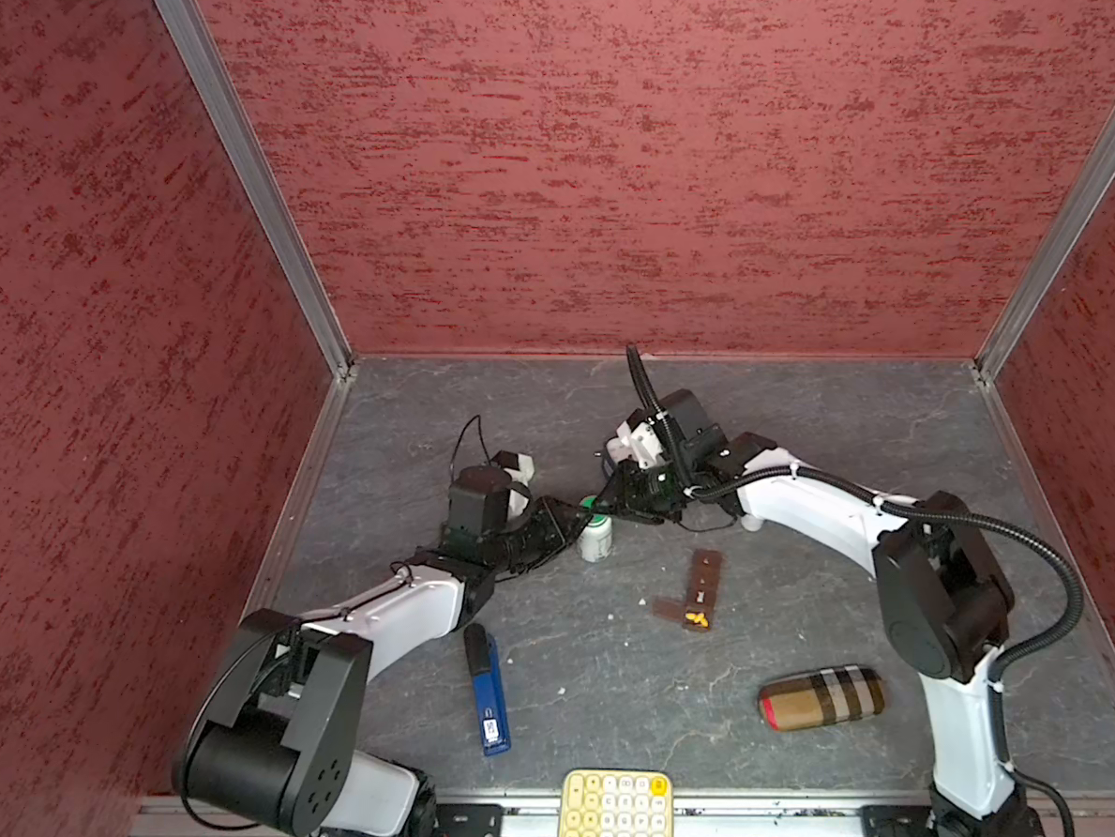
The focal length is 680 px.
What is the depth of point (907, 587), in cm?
52.6
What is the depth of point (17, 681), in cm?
62.3
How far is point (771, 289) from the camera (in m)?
1.140
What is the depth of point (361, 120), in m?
0.927
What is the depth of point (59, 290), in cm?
66.4
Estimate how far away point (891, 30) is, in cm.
82.6
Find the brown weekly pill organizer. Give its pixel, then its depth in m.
(696, 612), 0.926 m
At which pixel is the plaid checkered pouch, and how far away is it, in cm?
(809, 699), 83.1 cm
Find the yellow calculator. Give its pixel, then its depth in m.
(615, 834), 0.743 m
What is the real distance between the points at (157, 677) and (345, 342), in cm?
63.5
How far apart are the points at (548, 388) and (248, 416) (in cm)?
46.6
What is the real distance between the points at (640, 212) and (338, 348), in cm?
61.9
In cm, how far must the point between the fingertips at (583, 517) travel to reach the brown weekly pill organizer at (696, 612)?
20.2
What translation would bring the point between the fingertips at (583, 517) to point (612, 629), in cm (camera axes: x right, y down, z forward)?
3.9, 15.3, 1.1
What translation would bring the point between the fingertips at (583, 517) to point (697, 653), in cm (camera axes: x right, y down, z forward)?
15.2, 18.0, -0.7
